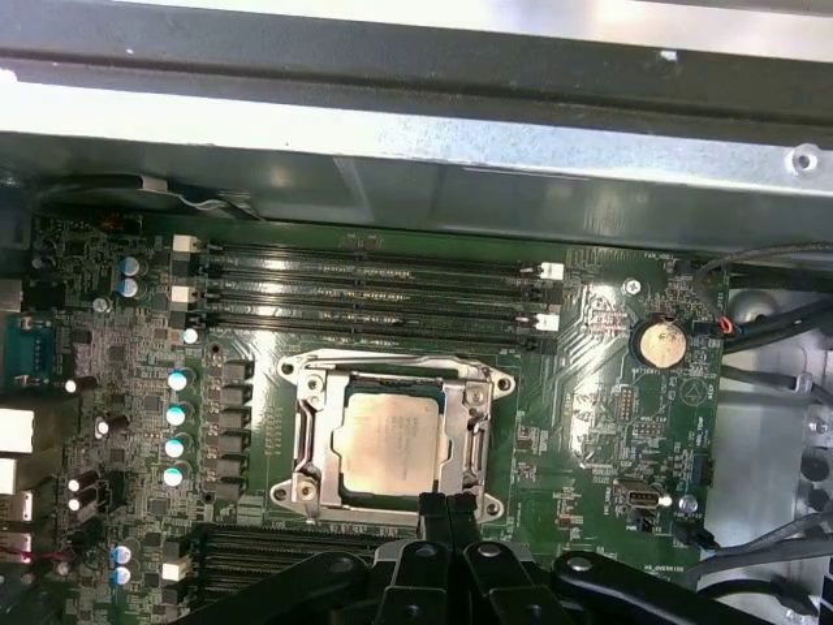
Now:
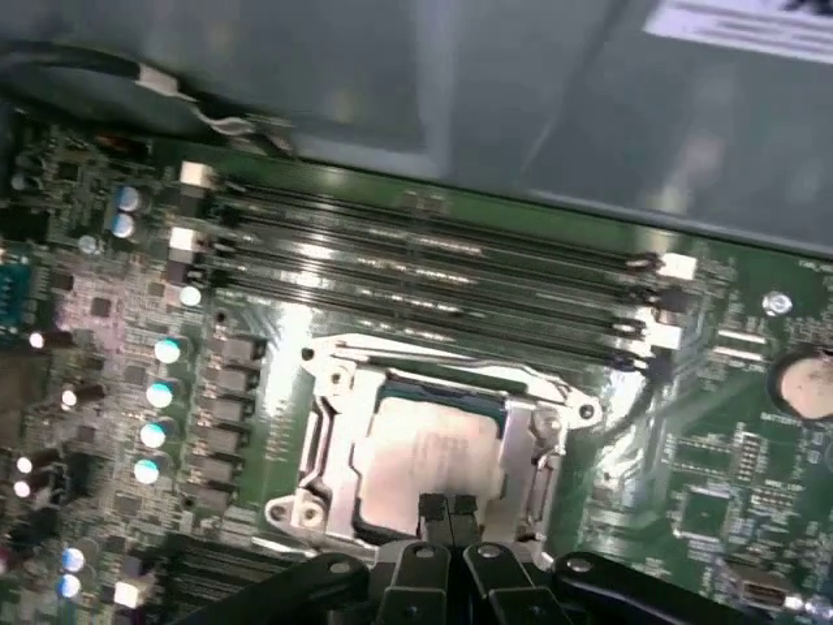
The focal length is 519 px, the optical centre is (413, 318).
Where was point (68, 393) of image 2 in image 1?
[102, 424]
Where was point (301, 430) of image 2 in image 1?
[290, 428]
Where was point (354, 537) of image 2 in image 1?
[342, 503]
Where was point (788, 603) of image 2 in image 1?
[660, 501]
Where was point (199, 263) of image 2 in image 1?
[193, 309]
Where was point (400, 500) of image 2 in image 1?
[373, 470]
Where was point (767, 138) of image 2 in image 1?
[565, 200]
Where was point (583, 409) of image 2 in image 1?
[501, 383]
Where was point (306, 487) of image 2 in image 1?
[300, 471]
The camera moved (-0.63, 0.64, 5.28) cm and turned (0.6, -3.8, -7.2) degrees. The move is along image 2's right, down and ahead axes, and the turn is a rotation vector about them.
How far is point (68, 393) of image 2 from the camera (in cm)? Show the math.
Match in image 1: (102, 424)
Lens distortion: small
With the camera's turn undone = (102, 424) rotated by (-0.6, 3.8, 7.2) degrees = (136, 389)
Shift in x = 136 - 68 = 68 px
Pixels from centre = 136 - 413 = -277 px
Depth = (focal length * move right - pixels from centre * move ahead) / shift = (519 * (-0.63) - (-277) * 5.28) / 68 = (-326.97 - (-1462.56)) / 68 = 1135.59 / 68 = 16.7 cm
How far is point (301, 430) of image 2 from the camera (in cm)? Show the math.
Match in image 1: (290, 428)
Lens distortion: small
With the camera's turn undone = (290, 428) rotated by (-0.6, 3.8, 7.2) degrees = (313, 418)
Shift in x = 313 - 301 = 12 px
Pixels from centre = 313 - 413 = -100 px
Depth = (focal length * move right - pixels from centre * move ahead) / shift = (519 * (-0.63) - (-100) * 5.28) / 12 = (-326.97 - (-528)) / 12 = 201.03 / 12 = 16.8 cm
